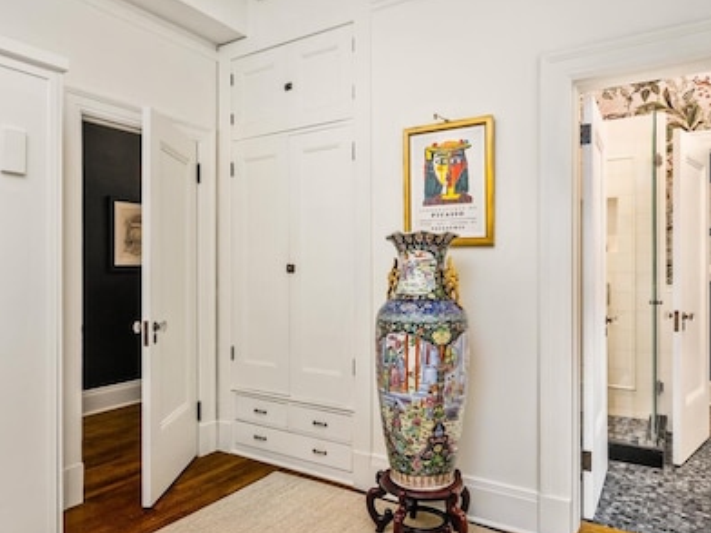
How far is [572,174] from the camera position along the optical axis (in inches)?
93.4

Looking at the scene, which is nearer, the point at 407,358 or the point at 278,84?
the point at 407,358

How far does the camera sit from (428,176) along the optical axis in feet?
8.93

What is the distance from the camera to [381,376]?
2.33 m

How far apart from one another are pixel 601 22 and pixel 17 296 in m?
2.69

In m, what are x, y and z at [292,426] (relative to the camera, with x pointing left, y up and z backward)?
(0.39, -0.98, -3.27)

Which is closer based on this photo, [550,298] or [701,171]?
[550,298]

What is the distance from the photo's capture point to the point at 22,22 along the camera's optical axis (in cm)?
252

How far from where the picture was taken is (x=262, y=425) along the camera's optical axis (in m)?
3.41

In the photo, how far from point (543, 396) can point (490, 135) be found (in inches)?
48.4

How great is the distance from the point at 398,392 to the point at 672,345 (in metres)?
2.13

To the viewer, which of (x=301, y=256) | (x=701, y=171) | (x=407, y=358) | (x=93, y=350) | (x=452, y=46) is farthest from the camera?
(x=93, y=350)

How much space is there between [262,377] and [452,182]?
1.74 m

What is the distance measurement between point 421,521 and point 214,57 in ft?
10.2

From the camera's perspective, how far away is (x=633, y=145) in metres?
3.73

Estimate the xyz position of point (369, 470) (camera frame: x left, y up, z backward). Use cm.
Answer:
(-7, -112, -294)

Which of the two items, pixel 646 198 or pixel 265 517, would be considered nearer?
pixel 265 517

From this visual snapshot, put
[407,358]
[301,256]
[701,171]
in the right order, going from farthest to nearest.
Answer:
[701,171] > [301,256] > [407,358]

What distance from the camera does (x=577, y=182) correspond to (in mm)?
2447

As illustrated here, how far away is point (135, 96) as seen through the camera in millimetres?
3059

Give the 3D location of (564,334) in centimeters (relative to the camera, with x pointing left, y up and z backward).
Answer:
(-92, -30, -237)

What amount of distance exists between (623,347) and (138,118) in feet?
12.1

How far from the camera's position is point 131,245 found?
4947mm
